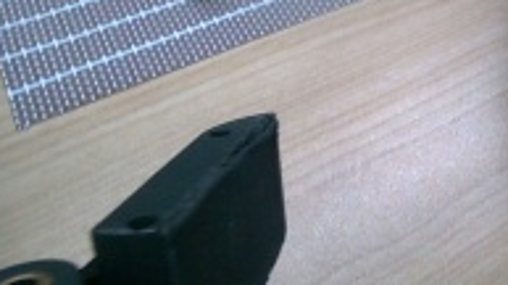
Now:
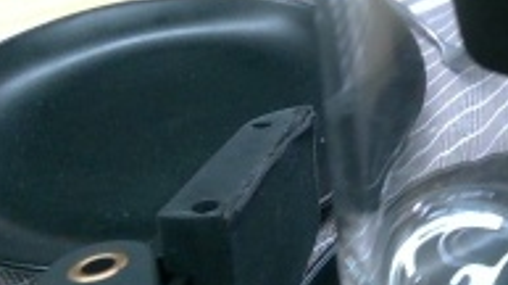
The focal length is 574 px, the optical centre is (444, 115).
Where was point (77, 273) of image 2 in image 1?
on the gripper
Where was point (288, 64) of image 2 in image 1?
out of view
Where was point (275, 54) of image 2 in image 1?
out of view
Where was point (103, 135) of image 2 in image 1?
out of view
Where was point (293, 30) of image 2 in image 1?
out of view
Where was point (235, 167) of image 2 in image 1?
on the gripper
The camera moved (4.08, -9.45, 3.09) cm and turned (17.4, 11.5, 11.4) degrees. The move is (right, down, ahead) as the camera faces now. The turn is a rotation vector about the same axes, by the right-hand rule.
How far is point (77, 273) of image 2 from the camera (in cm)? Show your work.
Same point in image 1: it moves with the camera, so can't triangulate
Depth by eye ≈ 8.8 cm
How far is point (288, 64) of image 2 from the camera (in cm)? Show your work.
Same point in image 1: out of view, so can't triangulate
Depth by eye ≈ 32.6 cm
